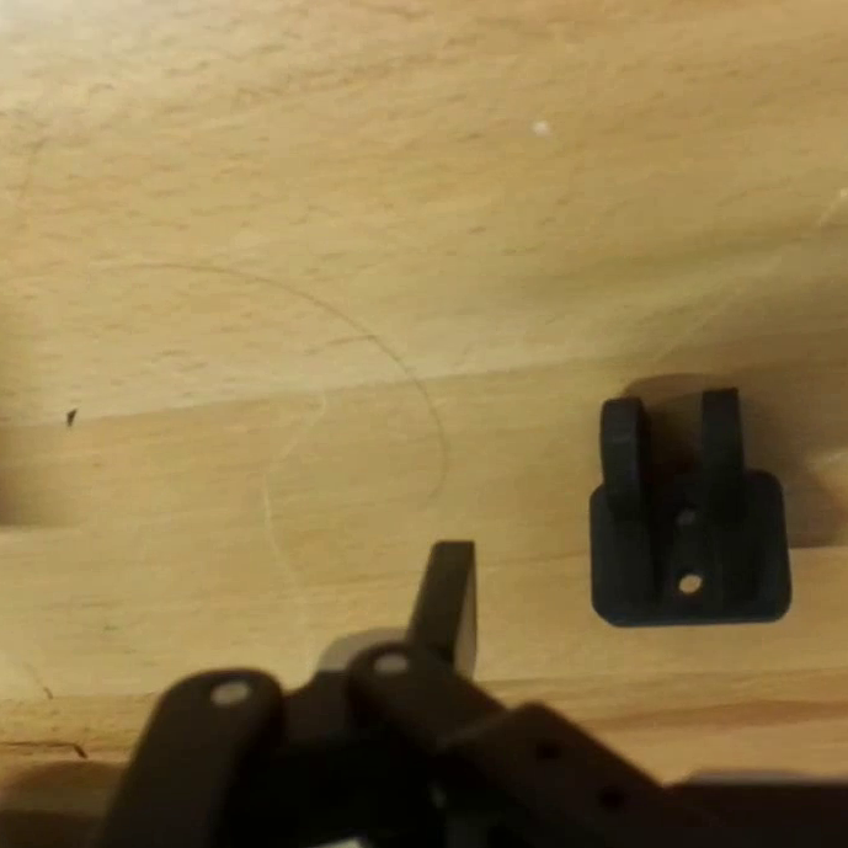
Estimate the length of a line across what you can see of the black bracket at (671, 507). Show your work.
Actual size ≈ 3.9 cm
Endpoints: (589, 510), (784, 504)
Apparent size = √((784 − 589)² + (510 − 504)²) = 195 px
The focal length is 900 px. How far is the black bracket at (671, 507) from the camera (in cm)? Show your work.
Distance from the camera = focal length × actual size / apparent size = 900 × 3.9 / 195 = 18.0 cm
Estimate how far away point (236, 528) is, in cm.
22.4
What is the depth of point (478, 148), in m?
0.158
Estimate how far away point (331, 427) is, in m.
0.201
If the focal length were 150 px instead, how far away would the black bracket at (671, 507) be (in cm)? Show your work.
Distance from the camera = focal length × actual size / apparent size = 150 × 3.9 / 195 = 3.0 cm
